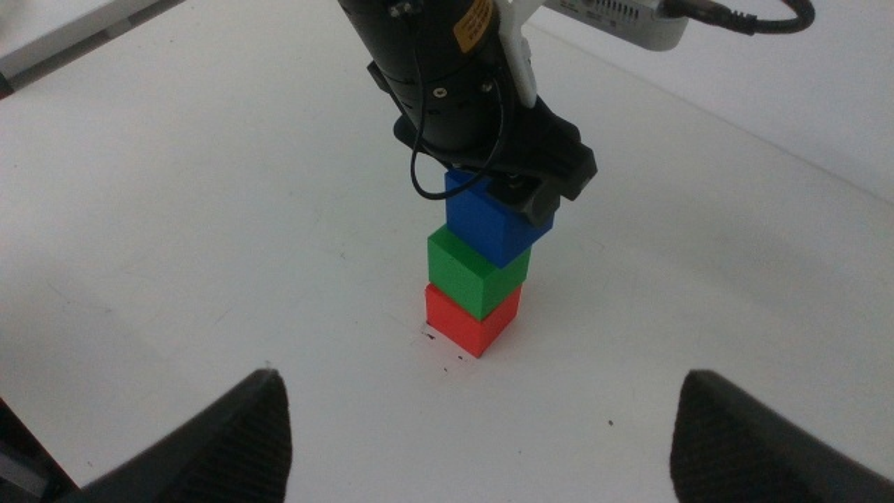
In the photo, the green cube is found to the right of the gripper.
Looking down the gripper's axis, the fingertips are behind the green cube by 26 cm.
